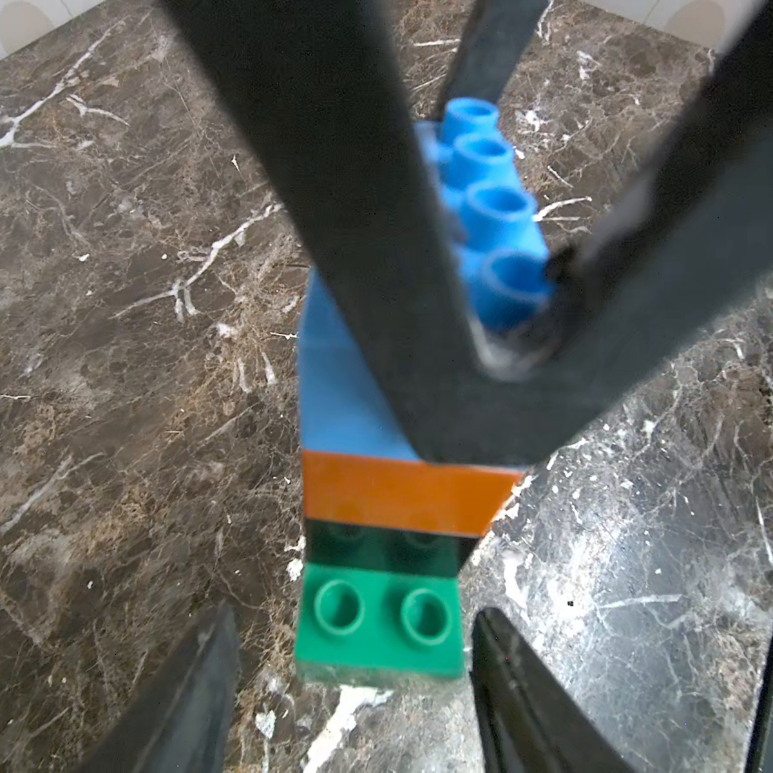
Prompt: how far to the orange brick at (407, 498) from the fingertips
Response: Around 46 mm to the orange brick at (407, 498).

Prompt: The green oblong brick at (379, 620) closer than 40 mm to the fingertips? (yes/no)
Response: yes

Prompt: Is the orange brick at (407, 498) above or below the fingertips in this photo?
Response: In the photo, the orange brick at (407, 498) is above the fingertips.

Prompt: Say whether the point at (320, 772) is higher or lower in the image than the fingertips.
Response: In the image, the point at (320, 772) appears lower than the fingertips.

